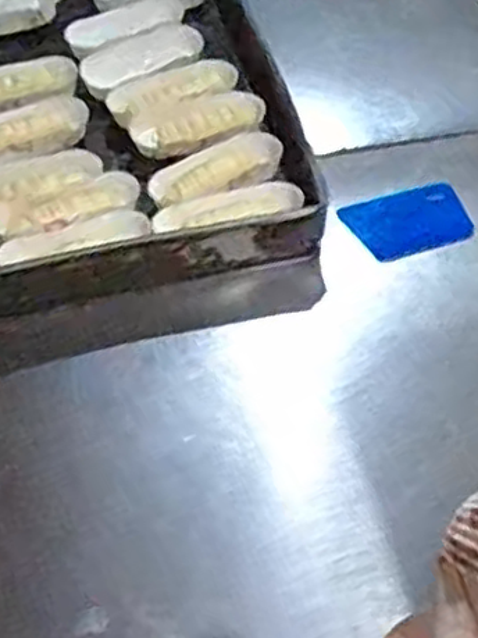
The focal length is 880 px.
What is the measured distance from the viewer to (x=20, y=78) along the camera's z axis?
110.7 cm

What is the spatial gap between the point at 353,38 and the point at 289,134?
12.49 inches

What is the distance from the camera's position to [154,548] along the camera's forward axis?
28.55 inches

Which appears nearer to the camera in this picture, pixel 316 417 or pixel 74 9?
pixel 316 417

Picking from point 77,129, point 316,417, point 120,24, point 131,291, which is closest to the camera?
point 316,417

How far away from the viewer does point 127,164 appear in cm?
101.4

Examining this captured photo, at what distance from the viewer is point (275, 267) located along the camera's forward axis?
35.67 inches

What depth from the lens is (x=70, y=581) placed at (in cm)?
70.7

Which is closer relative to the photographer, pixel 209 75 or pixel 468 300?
pixel 468 300

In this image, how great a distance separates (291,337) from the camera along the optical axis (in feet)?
2.835

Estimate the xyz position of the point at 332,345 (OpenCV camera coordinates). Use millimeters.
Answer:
(91, 25, 860)

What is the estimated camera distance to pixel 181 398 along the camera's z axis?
2.665 ft

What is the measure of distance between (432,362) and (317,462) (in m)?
0.150

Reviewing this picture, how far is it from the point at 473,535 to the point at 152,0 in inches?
41.36

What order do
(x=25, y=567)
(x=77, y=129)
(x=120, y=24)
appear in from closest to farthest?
1. (x=25, y=567)
2. (x=77, y=129)
3. (x=120, y=24)

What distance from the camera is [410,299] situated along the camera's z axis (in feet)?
2.897

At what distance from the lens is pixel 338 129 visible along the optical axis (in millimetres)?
1093

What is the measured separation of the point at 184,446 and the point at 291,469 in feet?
0.313

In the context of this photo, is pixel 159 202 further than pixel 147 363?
Yes

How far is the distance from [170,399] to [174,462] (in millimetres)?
63

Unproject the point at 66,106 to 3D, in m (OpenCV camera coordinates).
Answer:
(-0.211, -0.260, 1.078)

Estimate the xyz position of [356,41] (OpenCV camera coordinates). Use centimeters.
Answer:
(16.5, -39.0, 121.6)

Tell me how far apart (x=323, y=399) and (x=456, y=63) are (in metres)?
0.578
